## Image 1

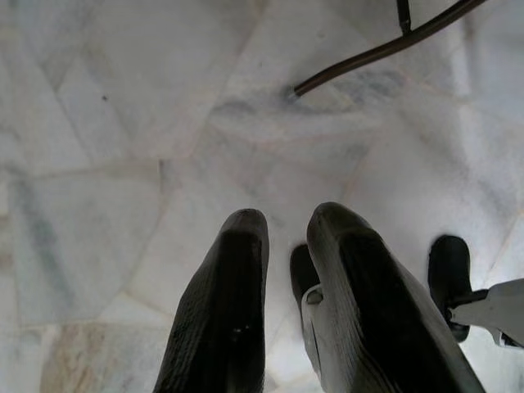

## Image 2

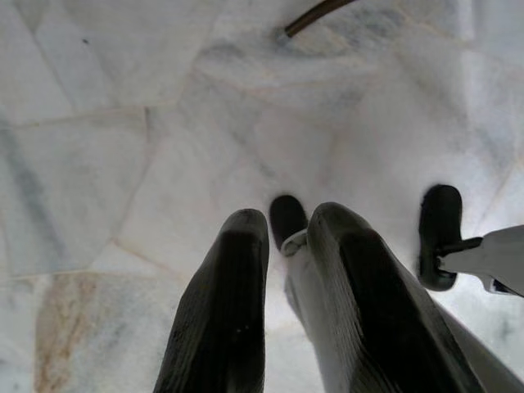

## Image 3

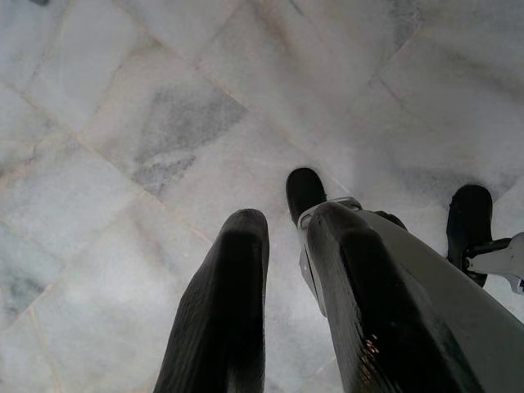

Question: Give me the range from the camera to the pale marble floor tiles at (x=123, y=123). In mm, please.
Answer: 662 millimeters.

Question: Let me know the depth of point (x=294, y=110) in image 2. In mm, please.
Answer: 652 millimeters.

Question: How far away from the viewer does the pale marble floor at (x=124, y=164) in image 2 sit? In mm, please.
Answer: 687 millimeters.

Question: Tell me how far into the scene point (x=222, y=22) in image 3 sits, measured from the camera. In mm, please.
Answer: 633 millimeters.

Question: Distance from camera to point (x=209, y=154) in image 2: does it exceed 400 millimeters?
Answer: Yes.

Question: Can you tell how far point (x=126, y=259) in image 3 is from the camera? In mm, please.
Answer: 685 millimeters.

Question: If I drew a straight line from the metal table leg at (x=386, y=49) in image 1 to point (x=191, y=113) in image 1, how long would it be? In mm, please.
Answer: 395 millimeters.

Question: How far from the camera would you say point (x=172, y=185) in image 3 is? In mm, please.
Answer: 663 millimeters.

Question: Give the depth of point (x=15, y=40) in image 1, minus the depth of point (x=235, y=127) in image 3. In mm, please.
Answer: 191 millimeters.

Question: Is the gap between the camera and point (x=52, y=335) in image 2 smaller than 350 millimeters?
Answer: No.

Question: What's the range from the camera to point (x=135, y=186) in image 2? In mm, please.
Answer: 687 millimeters.

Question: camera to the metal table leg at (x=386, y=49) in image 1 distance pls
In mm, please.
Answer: 548 millimeters.

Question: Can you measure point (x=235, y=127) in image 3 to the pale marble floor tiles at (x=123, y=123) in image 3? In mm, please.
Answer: 227 millimeters.

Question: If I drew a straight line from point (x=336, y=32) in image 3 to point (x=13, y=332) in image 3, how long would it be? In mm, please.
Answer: 911 millimeters.

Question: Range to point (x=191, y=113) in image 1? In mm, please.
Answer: 711 millimeters.

